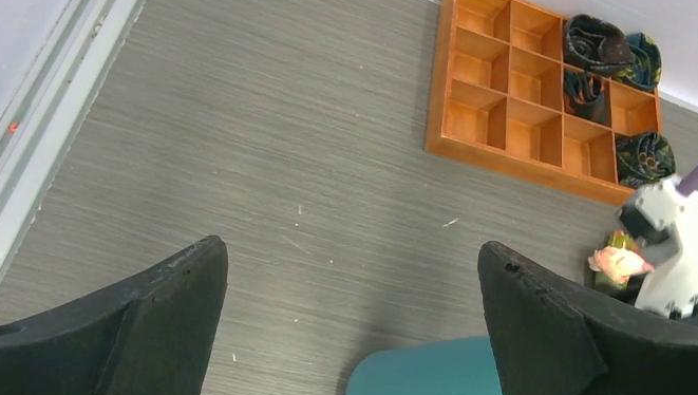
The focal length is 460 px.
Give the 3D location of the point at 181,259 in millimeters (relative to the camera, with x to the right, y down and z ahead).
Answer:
(-44, 16, 121)

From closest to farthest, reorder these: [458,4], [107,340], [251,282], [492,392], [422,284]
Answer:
[107,340] → [492,392] → [251,282] → [422,284] → [458,4]

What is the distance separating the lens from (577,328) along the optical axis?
0.269ft

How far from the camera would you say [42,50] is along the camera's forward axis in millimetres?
515

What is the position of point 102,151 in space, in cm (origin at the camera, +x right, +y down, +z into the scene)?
(-25.4, -4.8, 47.4)

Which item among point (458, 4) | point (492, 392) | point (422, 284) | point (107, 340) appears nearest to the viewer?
point (107, 340)

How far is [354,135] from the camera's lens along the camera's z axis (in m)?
0.559

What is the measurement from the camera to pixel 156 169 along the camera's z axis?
484 mm

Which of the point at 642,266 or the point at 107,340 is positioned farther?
the point at 642,266

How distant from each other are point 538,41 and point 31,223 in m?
0.680

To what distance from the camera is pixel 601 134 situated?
622mm

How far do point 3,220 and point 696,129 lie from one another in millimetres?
969

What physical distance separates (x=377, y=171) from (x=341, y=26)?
0.680ft

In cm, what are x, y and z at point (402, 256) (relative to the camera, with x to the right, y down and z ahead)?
(6.3, 6.8, 52.8)

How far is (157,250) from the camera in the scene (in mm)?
459

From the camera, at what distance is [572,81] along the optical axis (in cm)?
61.6

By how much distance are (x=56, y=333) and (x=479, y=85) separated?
626 mm

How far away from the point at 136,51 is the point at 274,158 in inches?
7.78

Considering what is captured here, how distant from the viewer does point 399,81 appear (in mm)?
603

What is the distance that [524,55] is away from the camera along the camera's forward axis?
62.5 cm

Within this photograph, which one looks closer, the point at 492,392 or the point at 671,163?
the point at 492,392

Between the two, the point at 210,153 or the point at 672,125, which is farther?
the point at 672,125

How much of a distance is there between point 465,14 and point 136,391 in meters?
0.669
